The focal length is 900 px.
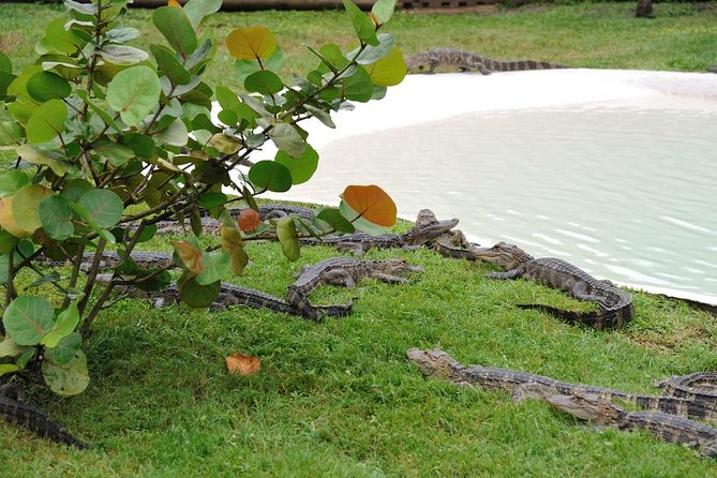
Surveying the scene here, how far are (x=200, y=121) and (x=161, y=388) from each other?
1.17 metres

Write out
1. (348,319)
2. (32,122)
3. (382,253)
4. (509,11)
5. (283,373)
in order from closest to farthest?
(32,122) → (283,373) → (348,319) → (382,253) → (509,11)

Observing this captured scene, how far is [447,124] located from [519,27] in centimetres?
714

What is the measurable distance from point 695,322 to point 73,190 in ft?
11.4

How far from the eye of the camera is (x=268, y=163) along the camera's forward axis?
373 centimetres

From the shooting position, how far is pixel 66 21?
12.5 feet

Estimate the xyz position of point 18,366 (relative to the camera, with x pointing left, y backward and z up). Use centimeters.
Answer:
(127, -336, -47)

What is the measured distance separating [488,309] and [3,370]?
108 inches

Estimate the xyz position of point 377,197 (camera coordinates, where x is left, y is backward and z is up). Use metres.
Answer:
(-0.08, -3.55, 0.16)

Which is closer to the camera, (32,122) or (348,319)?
(32,122)

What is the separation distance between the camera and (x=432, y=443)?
3426 mm

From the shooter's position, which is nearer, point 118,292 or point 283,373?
point 283,373

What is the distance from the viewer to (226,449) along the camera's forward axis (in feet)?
10.9

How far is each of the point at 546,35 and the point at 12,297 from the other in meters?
15.0

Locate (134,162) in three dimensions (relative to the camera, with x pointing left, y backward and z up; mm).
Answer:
(930, -3730, 318)

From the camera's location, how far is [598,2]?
21281 millimetres

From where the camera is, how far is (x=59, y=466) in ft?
10.3

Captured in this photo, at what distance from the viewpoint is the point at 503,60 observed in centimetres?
1500

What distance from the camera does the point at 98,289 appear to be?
16.3 ft

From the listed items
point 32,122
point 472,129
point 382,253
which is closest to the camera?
point 32,122

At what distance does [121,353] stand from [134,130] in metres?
1.07

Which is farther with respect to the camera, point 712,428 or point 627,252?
point 627,252

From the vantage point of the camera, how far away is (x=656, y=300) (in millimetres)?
5465
